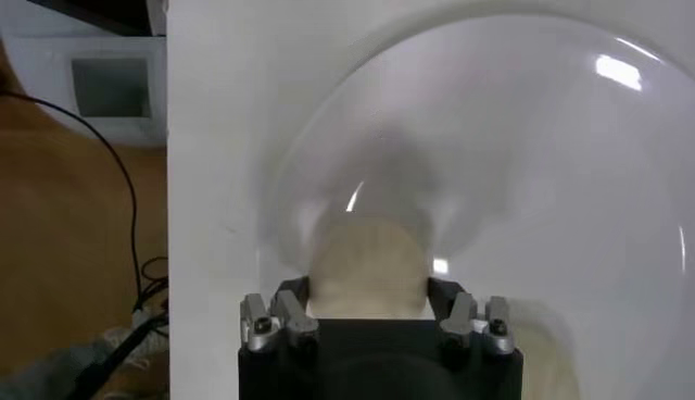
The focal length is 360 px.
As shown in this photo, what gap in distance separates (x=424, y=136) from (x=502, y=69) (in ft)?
0.21

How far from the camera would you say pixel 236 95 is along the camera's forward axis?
0.803 feet

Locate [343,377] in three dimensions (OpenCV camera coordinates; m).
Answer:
(-0.003, 0.063, 0.126)

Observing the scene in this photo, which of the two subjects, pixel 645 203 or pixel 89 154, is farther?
pixel 89 154

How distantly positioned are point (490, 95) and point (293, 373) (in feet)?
0.66

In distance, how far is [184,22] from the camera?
243mm

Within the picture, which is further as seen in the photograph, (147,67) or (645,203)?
(147,67)

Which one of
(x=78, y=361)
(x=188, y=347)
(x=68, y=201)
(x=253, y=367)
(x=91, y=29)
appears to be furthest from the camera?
(x=68, y=201)

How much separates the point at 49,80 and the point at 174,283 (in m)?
0.80

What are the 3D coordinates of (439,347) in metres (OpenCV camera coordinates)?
(0.036, 0.060, 0.147)

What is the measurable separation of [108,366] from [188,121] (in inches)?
24.48

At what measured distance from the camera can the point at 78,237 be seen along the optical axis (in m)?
1.01

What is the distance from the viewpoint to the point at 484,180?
9.43 inches

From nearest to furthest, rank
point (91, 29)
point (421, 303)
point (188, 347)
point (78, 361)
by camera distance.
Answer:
point (421, 303) → point (188, 347) → point (91, 29) → point (78, 361)

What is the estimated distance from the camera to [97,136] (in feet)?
2.63

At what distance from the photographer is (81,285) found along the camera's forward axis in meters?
1.02

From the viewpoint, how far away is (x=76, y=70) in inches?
29.70

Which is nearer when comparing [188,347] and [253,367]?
[253,367]

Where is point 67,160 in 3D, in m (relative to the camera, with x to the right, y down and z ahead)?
(-0.802, -0.116, 0.995)

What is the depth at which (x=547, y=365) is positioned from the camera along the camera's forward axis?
24.5 centimetres

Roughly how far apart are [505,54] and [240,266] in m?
0.23

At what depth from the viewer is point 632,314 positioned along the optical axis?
0.792 feet

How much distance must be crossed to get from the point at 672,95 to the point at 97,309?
4.236 ft
